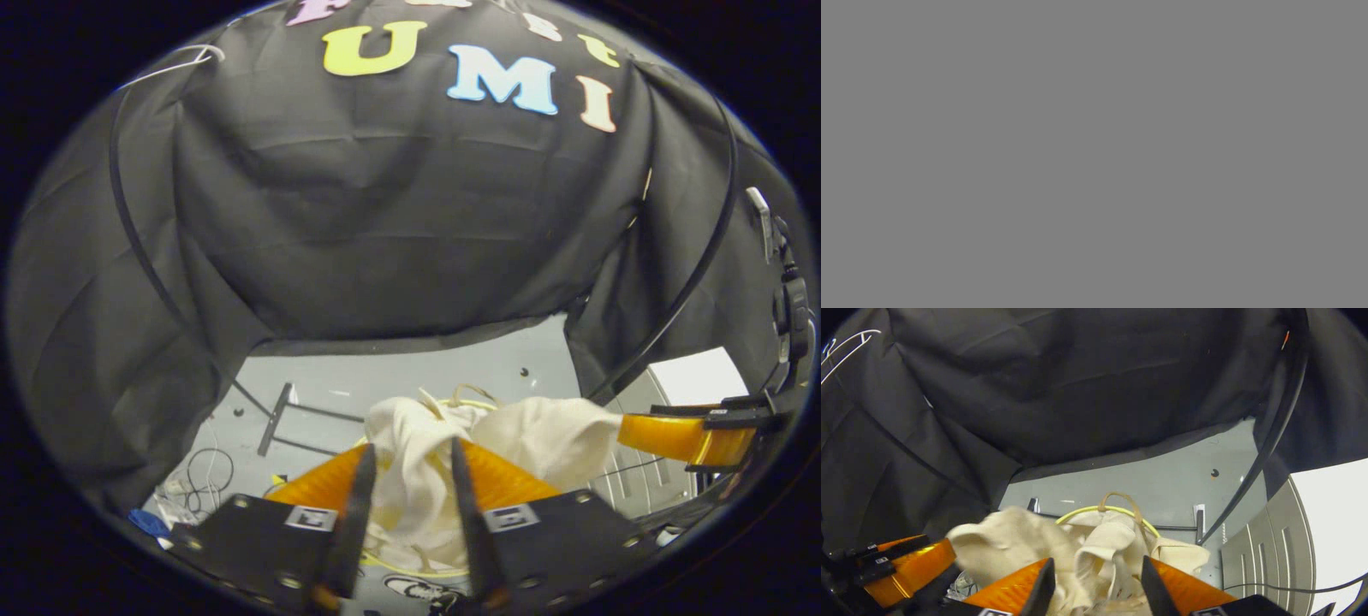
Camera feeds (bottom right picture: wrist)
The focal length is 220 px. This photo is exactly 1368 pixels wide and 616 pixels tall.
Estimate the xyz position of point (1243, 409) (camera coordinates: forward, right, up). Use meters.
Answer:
(0.873, 0.781, 0.322)

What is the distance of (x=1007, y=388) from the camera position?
745 mm

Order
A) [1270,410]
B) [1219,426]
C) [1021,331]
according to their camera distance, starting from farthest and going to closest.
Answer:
[1219,426], [1270,410], [1021,331]

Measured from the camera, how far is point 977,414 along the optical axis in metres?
0.82

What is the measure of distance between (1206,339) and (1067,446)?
844 mm

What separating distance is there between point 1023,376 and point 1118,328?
41.0 cm

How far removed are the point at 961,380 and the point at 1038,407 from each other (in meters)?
0.38

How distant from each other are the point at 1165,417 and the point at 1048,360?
1.933ft

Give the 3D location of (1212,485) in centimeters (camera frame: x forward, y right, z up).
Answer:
(85.7, 54.4, -11.9)

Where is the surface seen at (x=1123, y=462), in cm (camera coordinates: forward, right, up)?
(106.5, 14.8, 0.2)

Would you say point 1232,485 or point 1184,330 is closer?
point 1184,330

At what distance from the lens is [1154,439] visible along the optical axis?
1.03 meters

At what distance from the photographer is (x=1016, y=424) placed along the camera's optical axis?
2.939 ft

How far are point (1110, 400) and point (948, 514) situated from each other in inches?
42.80

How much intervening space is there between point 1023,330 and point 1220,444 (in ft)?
3.50

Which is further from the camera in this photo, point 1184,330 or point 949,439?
point 949,439

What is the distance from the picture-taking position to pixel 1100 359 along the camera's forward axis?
0.69 meters

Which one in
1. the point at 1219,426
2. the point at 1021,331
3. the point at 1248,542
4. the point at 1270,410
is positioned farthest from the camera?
the point at 1219,426

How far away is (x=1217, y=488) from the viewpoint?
0.84 m

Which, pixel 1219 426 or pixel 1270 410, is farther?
pixel 1219 426

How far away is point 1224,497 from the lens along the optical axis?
80.4 centimetres

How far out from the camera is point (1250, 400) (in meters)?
0.81

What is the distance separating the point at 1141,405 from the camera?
0.87 metres
